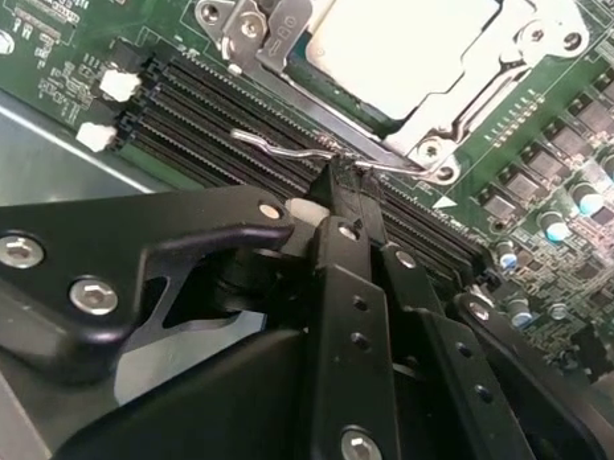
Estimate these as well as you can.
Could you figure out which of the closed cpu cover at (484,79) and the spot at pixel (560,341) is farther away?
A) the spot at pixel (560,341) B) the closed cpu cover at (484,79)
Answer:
A
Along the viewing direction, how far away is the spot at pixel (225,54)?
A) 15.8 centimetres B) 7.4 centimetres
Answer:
A
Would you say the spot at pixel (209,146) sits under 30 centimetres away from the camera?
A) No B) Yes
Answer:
B
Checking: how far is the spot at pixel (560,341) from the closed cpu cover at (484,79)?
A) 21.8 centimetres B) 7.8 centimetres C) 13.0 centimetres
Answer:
C
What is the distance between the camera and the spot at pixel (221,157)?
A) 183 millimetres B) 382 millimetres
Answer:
A
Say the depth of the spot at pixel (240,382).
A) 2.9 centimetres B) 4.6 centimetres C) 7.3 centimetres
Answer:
C
